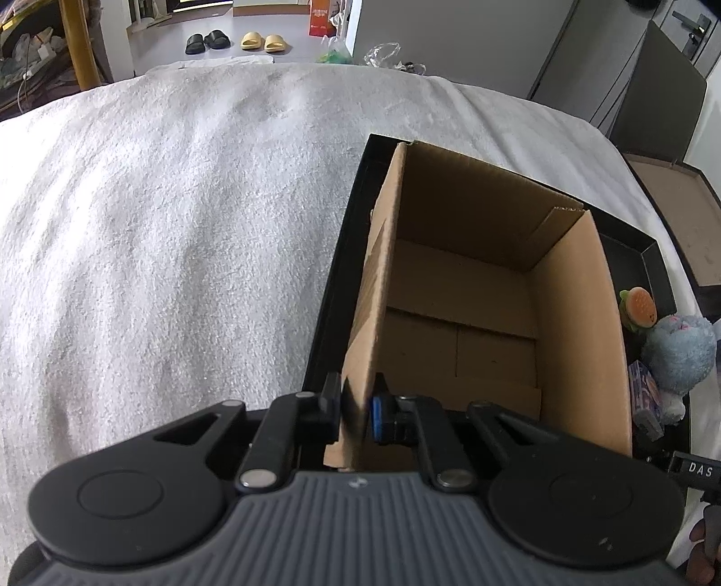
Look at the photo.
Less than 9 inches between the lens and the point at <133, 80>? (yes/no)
no

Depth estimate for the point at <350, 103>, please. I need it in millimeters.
Its depth is about 373 millimeters.

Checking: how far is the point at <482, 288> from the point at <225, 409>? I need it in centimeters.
I get 20.1 centimeters.

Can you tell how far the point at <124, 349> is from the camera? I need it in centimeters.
The point at <124, 349> sits about 19.1 centimeters away.

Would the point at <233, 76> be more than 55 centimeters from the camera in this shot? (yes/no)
no

